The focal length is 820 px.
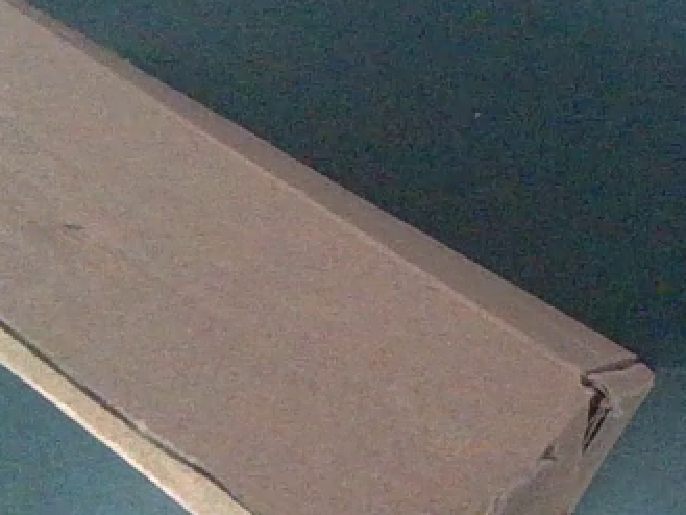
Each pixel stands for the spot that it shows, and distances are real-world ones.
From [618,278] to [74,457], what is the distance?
167mm

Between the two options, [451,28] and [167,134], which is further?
[451,28]

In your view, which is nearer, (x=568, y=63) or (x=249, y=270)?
(x=249, y=270)

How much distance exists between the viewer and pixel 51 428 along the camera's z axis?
0.839 feet

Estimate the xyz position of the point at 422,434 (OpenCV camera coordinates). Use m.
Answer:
(0.009, 0.020, 0.089)

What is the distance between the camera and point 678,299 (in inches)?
7.26

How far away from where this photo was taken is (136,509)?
0.791 ft

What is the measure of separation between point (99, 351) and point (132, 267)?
0.042 feet

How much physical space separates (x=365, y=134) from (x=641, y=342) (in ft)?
0.296

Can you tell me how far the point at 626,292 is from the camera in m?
0.190

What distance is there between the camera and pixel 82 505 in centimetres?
24.9

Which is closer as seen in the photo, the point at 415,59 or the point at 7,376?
the point at 415,59

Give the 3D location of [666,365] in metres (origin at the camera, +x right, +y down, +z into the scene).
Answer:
(0.076, 0.026, 0.184)

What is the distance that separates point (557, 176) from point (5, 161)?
12.6 centimetres

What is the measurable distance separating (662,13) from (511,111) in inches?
1.69

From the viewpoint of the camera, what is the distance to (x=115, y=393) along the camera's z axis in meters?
0.096

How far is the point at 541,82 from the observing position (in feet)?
0.666

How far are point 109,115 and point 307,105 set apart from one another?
10.9 centimetres

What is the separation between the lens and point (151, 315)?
10.3 cm

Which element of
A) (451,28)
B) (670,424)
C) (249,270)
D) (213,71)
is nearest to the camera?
(249,270)

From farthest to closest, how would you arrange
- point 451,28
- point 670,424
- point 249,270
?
point 451,28
point 670,424
point 249,270

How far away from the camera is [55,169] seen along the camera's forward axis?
0.120m

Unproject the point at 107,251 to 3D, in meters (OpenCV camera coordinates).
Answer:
(-0.030, -0.001, 0.110)
